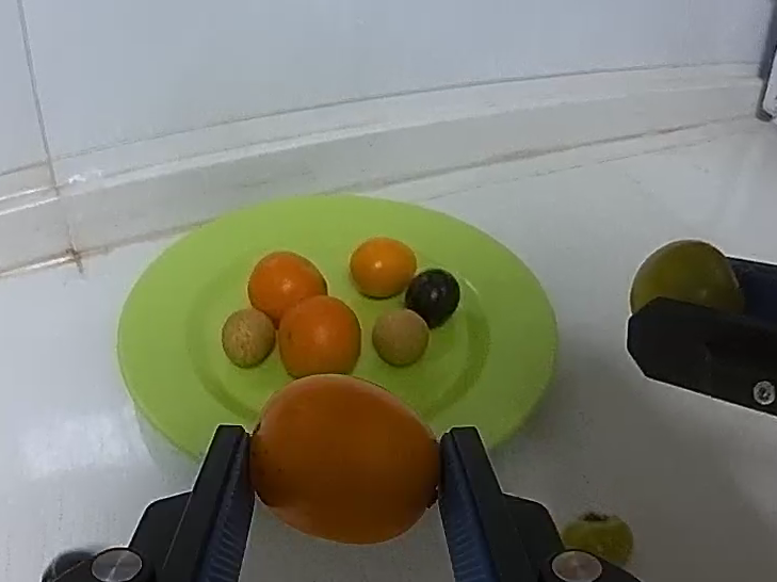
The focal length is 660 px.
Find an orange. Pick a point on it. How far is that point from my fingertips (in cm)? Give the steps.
Where the fingertips would meet: at (344, 448), depth ≈ 13.1 cm
Orange: at (345, 474), depth ≈ 10.5 cm
Ahead = object depth − fingertip depth = 10.5 − 13.1 = -2.6 cm
Right of the fingertips ≈ 0.0 cm
Down from the fingertips ≈ -0.2 cm
Distance = √(ahead² + right² + down²) = √((-2.6)² + 0.0² + (-0.2)²) = 2.6 cm
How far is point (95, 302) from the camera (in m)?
0.361
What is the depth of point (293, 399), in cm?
11.2
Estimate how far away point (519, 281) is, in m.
0.349
